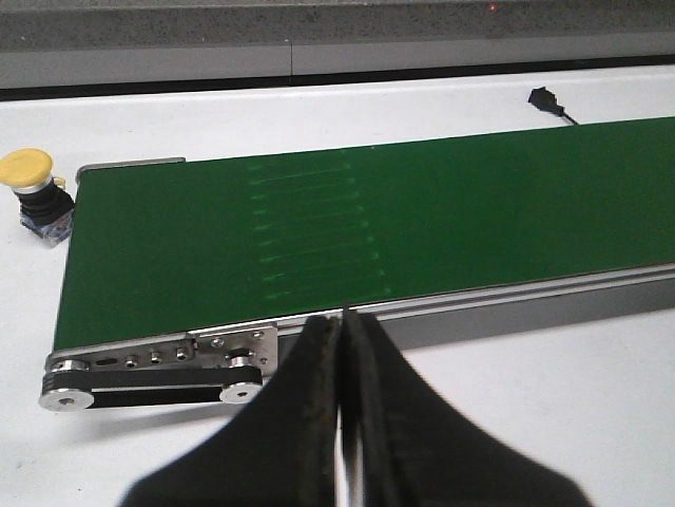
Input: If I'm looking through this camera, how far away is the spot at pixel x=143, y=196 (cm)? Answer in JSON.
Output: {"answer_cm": 37.8}
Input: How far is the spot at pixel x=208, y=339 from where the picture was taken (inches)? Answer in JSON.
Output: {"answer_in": 12.4}
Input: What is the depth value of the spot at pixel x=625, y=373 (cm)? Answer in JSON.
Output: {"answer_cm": 38.7}
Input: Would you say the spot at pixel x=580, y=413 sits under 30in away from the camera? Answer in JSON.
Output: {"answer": true}
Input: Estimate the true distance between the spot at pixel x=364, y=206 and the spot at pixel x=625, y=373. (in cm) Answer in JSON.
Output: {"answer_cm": 23.0}
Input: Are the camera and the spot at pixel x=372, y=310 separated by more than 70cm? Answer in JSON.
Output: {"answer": false}
